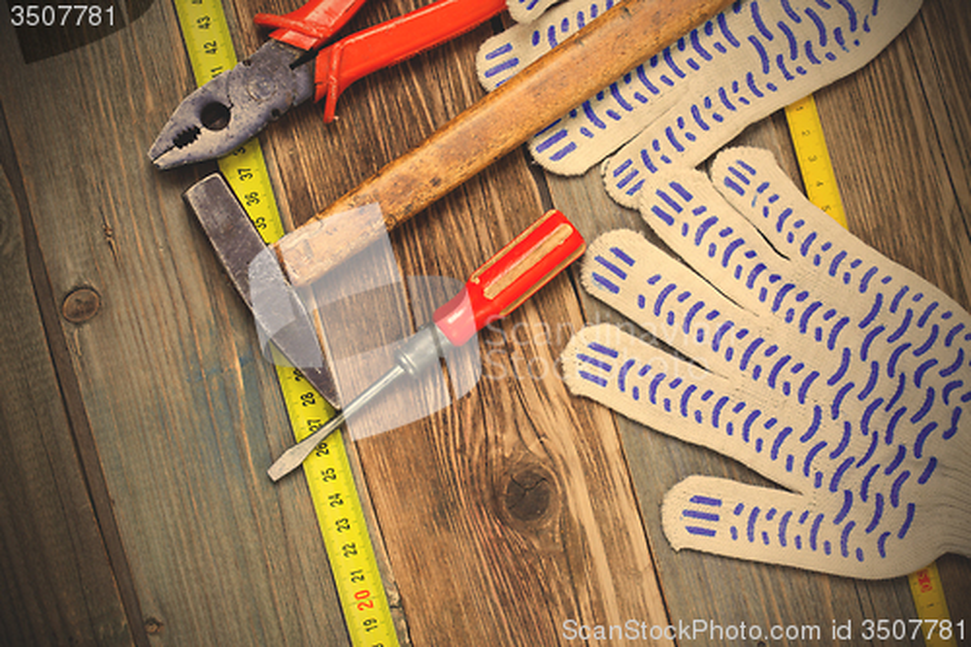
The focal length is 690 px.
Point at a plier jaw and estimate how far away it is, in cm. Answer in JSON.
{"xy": [234, 107], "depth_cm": 25.6}
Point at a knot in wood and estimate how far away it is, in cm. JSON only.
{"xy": [529, 492], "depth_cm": 27.7}
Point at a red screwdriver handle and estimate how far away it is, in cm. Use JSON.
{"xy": [511, 276], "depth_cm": 25.5}
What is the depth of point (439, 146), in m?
0.26
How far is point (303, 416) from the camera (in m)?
0.27
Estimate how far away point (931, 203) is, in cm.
28.0
